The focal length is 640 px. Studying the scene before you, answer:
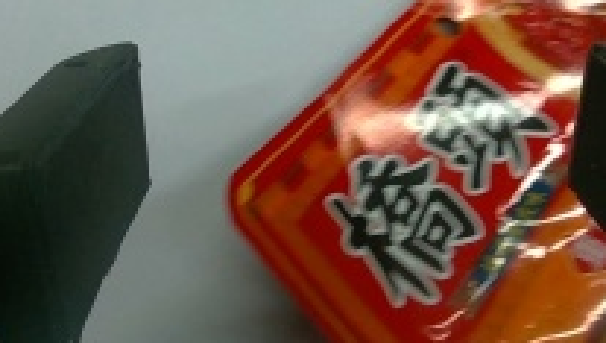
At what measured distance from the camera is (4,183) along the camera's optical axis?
7.2cm

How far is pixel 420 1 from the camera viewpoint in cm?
17.9

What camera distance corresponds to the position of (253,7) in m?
0.18

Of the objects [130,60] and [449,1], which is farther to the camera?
[449,1]

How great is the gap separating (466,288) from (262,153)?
0.179ft

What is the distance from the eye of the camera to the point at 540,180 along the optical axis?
156 millimetres

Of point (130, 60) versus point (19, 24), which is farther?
point (19, 24)

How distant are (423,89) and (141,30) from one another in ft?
0.26

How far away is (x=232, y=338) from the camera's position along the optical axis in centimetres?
14.3

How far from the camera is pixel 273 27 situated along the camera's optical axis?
0.18m

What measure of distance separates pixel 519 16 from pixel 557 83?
24mm

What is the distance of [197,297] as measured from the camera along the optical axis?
14.6 cm

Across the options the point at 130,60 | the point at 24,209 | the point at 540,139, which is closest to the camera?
the point at 24,209

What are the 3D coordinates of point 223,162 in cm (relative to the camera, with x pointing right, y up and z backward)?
(-2.0, 0.2, -16.0)

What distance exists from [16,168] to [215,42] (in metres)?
0.11

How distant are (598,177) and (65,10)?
14.3 centimetres

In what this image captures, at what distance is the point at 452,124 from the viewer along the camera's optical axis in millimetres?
161

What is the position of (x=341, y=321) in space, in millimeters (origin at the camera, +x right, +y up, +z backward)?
(8, -30, -130)

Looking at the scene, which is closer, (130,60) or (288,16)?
(130,60)

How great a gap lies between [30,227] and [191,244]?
0.253ft

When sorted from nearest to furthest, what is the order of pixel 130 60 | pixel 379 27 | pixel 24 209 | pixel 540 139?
pixel 24 209
pixel 130 60
pixel 540 139
pixel 379 27

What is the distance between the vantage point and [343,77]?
163 mm

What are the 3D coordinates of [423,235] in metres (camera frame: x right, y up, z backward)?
(0.028, -0.015, -0.147)
